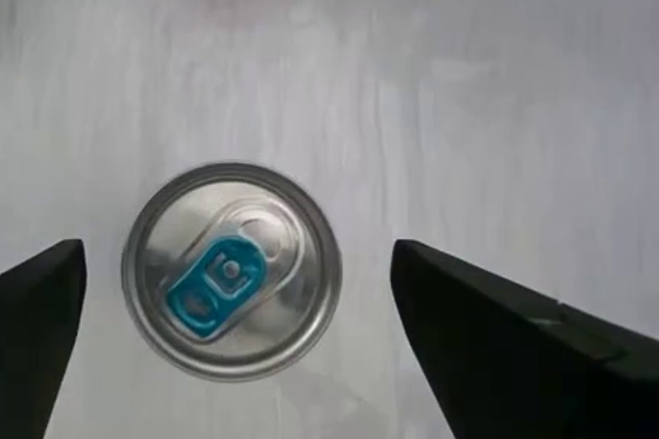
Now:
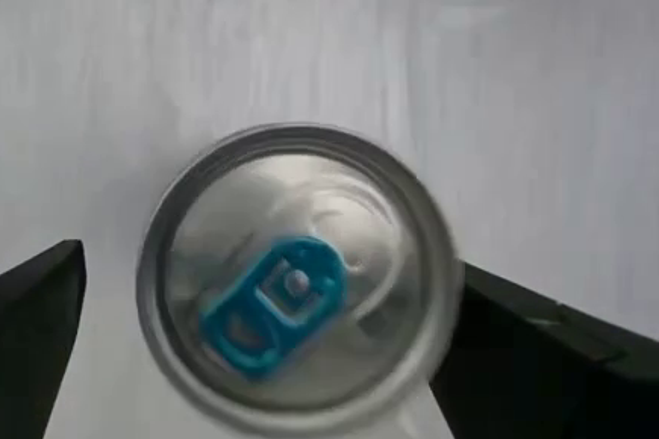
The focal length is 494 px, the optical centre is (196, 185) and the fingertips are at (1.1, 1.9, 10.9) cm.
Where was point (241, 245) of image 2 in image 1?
[192, 244]
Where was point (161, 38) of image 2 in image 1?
[152, 94]
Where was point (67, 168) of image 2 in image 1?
[72, 202]
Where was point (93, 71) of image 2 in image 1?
[96, 121]
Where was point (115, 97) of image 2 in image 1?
[115, 143]
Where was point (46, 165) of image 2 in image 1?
[55, 199]
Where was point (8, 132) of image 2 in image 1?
[24, 172]
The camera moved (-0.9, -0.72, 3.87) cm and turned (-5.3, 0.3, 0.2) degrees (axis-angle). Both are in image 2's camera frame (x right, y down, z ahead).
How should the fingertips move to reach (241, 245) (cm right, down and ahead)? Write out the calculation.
In image 1: (192, 244)
Lens distortion: small
Without the rotation = (192, 244) rotated by (5.3, -0.3, -0.2) degrees = (190, 198)
Shift in x = 190 − 241 = -51 px
Pixels from centre = 190 − 196 = -6 px
Depth = (focal length × move right − pixels from centre × move ahead) ÷ shift = (494 × (-0.9) − (-6) × 3.87) ÷ (-51) = (-444.6 − (-23.22)) ÷ (-51) = -421.38 ÷ (-51) = 8.3 cm
Right of the camera = (x − centre x) × depth ÷ focal length = (241 − 196) × 8.3 ÷ 494 = 0.8 cm
Down from the camera = (y − centre y) × depth ÷ focal length = (245 − 185) × 8.3 ÷ 494 = 1.0 cm
From the fingertips = (right, down, depth) − fingertips = (0.8, 1.0, 8.3) − (1.1, 1.9, 10.9) = (-0.3, -0.9, -2.6) cm
Between the fingers? maybe
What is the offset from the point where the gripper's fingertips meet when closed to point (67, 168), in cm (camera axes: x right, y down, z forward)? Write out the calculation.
In image 1: (72, 202)
Lens distortion: small
Without the rotation = (72, 202) rotated by (5.3, -0.3, -0.2) degrees = (69, 157)
Shift in y = 157 − 168 = -11 px
Pixels from centre = 157 − 185 = -28 px
Depth = (focal length × move down − pixels from centre × move ahead) ÷ shift = (494 × (-0.72) − (-28) × 3.87) ÷ (-11) = (-355.68 − (-108.36)) ÷ (-11) = -247.32 ÷ (-11) = 22.5 cm
Right of the camera = (x − centre x) × depth ÷ focal length = (67 − 196) × 22.5 ÷ 494 = -5.9 cm
Down from the camera = (y − centre y) × depth ÷ focal length = (168 − 185) × 22.5 ÷ 494 = -0.8 cm
From the fingertips = (right, down, depth) − fingertips = (-5.9, -0.8, 22.5) − (1.1, 1.9, 10.9) = (-7.0, -2.7, 11.6) cm
Between the fingers? no
